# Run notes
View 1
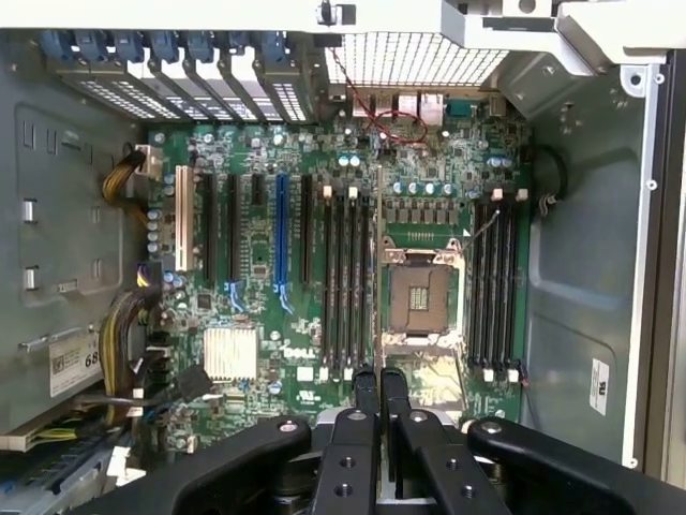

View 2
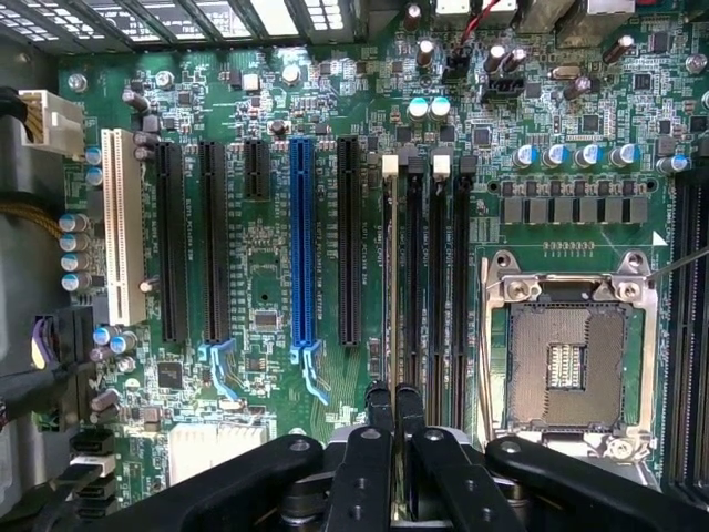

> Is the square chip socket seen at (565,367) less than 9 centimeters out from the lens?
no
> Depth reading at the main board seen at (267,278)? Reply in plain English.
That's 20.1 centimeters.
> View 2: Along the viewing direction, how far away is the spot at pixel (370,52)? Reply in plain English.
19.1 centimeters.
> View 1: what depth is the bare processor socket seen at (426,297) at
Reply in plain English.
It's roughly 35.7 centimeters from the lens.
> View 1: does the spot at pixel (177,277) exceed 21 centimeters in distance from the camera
yes
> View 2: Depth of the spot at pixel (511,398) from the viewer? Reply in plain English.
That's 19.5 centimeters.
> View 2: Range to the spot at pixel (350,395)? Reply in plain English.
Around 20.2 centimeters.
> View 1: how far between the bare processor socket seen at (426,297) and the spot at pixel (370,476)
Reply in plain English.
I get 28.4 centimeters.
